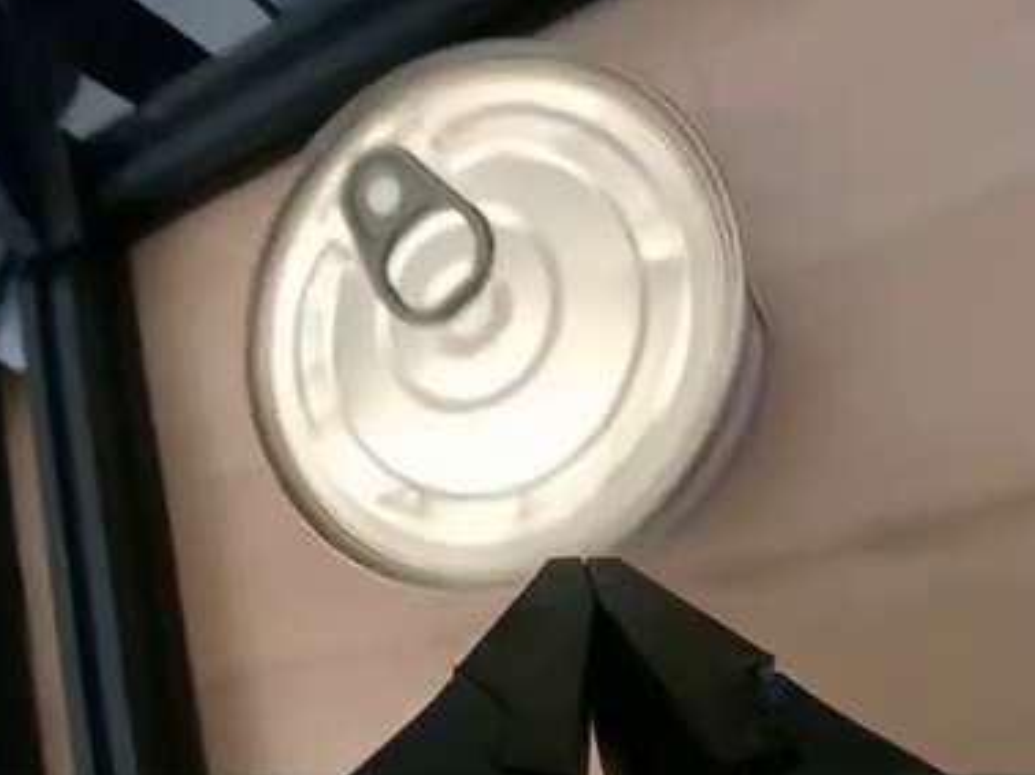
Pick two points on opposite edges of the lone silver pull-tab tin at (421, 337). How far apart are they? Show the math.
Real size ~ 8.5 cm
Opposite edges: (252, 397), (735, 227)
Size in pixels = sqrt((735 - 252)**2 + (397 - 227)**2) = 512 px
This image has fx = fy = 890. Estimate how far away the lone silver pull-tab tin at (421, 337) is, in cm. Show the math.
Distance from the camera = focal length * real size / size in pixels = 890 * 8.5 / 512 = 14.8 cm
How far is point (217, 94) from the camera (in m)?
0.215
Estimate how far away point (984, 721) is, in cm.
14.3
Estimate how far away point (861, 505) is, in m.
0.154
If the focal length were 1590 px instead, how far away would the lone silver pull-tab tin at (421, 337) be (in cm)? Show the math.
Distance from the camera = focal length * real size / size in pixels = 1590 * 8.5 / 512 = 26.4 cm
